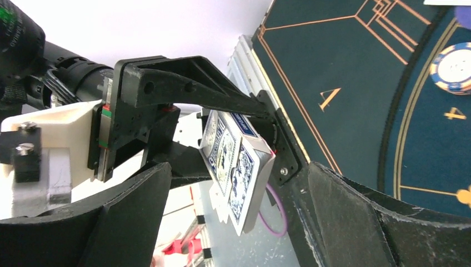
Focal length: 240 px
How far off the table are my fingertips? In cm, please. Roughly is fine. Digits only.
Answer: 22
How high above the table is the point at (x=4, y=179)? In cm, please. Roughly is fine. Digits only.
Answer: 33
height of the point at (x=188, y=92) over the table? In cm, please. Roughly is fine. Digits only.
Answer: 24
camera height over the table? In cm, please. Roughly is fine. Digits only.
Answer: 29
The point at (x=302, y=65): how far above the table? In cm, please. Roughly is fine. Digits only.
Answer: 0
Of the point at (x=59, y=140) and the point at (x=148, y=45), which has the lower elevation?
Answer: point at (x=148, y=45)
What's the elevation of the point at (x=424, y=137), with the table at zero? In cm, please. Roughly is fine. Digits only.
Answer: 0
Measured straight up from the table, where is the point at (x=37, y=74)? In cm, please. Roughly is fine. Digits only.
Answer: 34
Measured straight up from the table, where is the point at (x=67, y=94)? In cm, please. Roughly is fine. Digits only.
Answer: 32
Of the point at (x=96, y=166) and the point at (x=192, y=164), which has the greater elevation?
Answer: point at (x=96, y=166)
